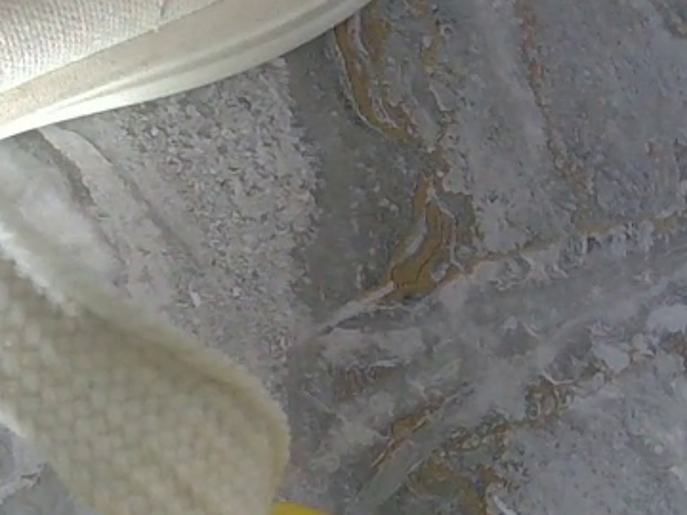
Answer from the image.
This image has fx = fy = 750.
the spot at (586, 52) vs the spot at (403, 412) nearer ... the spot at (403, 412)
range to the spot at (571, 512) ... 19.8 cm
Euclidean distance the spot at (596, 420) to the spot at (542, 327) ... 2.9 cm
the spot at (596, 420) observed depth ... 20.3 cm
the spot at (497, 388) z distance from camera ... 19.2 cm
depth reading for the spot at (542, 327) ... 19.8 cm
